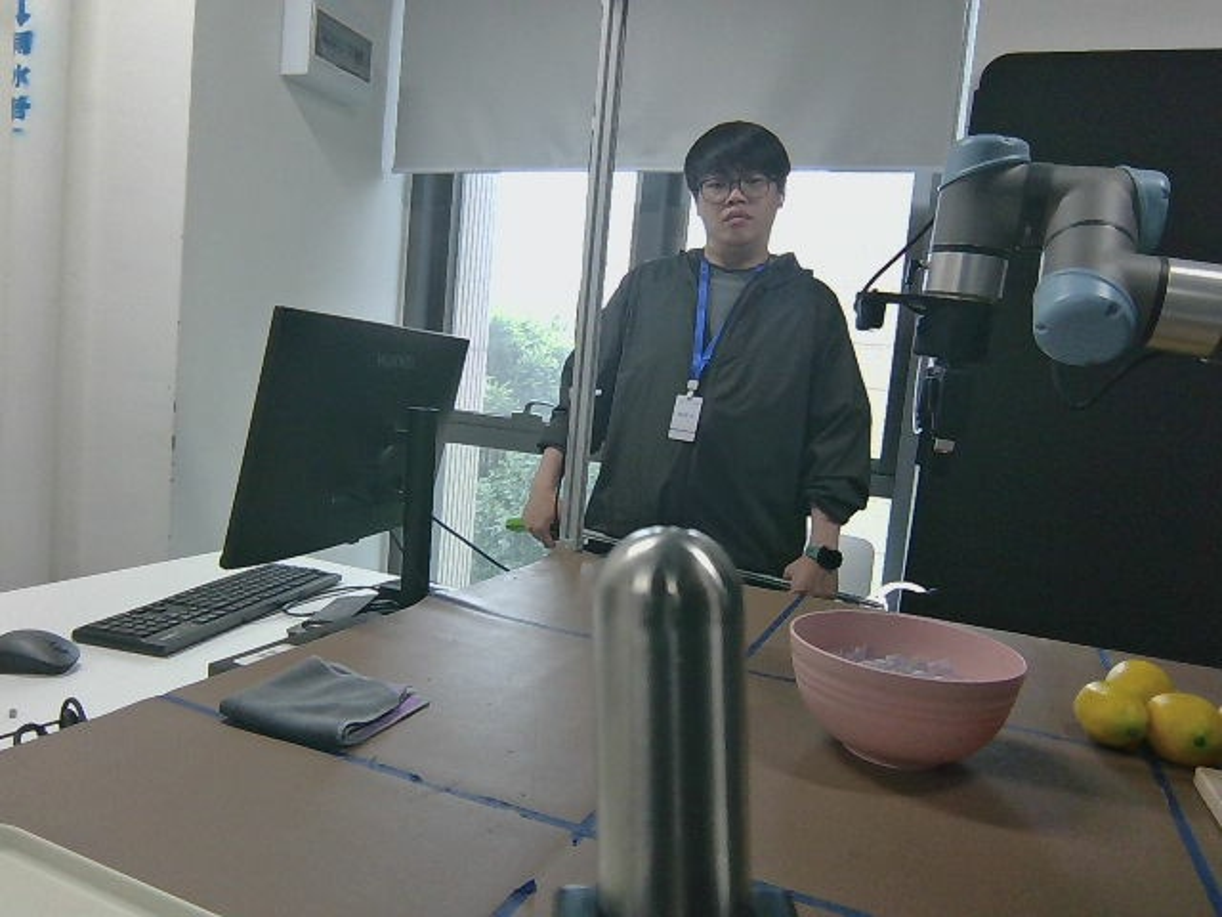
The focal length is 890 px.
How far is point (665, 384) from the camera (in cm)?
168.1
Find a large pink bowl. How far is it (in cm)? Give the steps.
Position in the image: (892, 717)
Opposite edges: (794, 673), (1011, 709)
Apparent size = √((1011 − 794)² + (709 − 673)²) = 220 px
Actual size ≈ 17.0 cm
Distance from the camera = focal length × actual size ÷ apparent size = 890 × 17.0 ÷ 220 = 68.8 cm
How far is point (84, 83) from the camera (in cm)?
218.3
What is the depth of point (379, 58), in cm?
273.7
